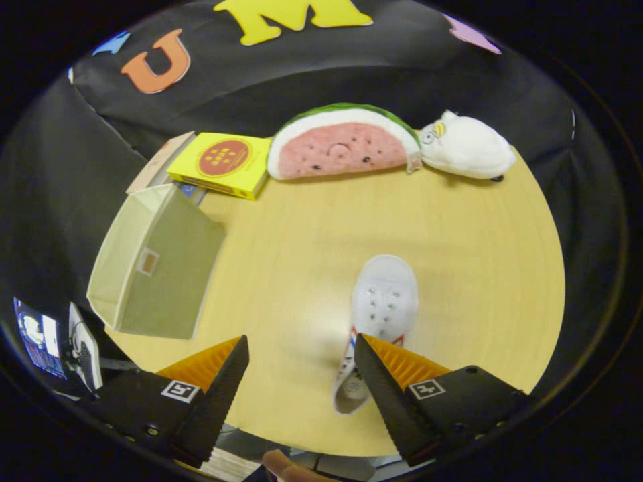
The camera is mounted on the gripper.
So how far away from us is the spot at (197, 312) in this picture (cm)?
33.8 centimetres
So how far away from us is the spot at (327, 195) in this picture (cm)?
40.4 centimetres
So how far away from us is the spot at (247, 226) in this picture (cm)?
41.1 centimetres
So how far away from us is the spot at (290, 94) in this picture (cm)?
44.9 centimetres
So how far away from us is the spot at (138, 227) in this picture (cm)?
35.7 centimetres
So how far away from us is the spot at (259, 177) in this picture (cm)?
41.9 centimetres
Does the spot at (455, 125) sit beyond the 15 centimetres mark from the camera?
yes
